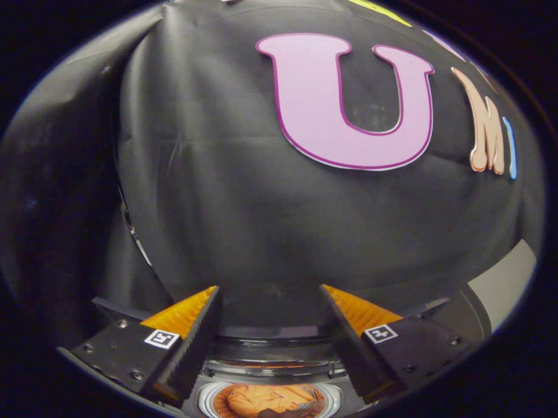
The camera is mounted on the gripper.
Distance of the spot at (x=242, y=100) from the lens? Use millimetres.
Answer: 250 millimetres
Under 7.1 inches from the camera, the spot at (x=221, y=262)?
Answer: Nope
